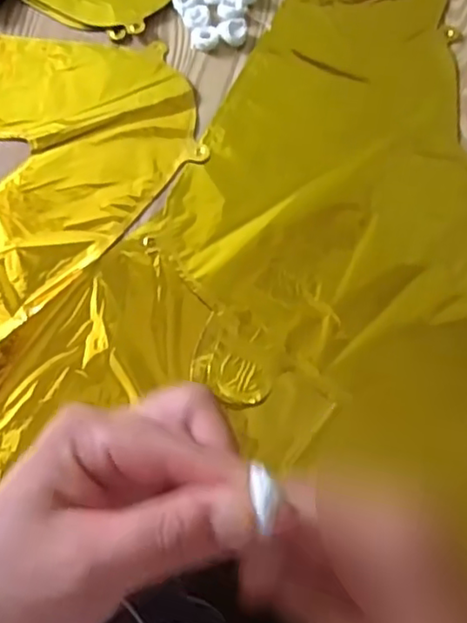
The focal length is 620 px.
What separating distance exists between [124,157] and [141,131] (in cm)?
2.6

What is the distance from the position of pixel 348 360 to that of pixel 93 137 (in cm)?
24.0

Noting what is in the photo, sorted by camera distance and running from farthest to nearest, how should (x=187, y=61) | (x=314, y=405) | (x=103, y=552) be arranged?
(x=187, y=61) > (x=314, y=405) > (x=103, y=552)

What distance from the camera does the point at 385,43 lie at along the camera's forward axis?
0.482 metres

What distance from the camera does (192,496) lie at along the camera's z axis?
206mm

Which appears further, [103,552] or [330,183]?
[330,183]

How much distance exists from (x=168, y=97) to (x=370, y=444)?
0.282 m

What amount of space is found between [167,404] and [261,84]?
31.3cm

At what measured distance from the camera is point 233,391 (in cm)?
38.2

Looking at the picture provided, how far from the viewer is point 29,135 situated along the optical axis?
44.2 centimetres

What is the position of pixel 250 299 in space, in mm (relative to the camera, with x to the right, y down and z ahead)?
(10, -8, 402)

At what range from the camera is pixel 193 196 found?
43.0cm

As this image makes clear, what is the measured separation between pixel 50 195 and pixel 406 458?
282 mm

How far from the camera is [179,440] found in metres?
0.215

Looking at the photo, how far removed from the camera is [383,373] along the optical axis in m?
0.388

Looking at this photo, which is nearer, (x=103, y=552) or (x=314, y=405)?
(x=103, y=552)

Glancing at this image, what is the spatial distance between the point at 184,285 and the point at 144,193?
3.03 inches

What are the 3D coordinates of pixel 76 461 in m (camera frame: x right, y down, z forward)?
(-0.053, 0.050, 0.212)

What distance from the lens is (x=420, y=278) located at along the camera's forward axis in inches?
16.27

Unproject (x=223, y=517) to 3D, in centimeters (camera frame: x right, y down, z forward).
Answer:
(-0.4, 6.3, 20.1)

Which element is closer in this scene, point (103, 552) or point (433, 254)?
point (103, 552)

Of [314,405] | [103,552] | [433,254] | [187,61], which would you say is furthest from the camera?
[187,61]

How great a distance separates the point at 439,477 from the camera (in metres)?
0.367
